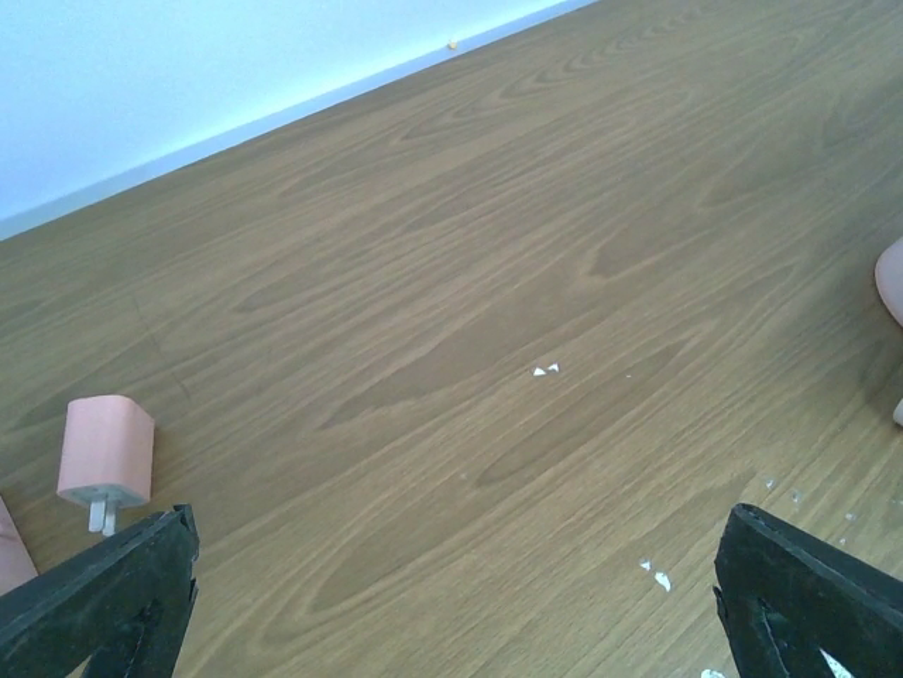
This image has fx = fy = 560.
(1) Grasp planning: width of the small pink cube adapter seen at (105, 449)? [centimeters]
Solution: That'd be about 4.0 centimeters.
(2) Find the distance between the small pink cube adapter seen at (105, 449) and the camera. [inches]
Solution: Somewhere near 9.4 inches.
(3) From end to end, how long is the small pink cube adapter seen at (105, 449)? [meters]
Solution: Estimated 0.059 meters.
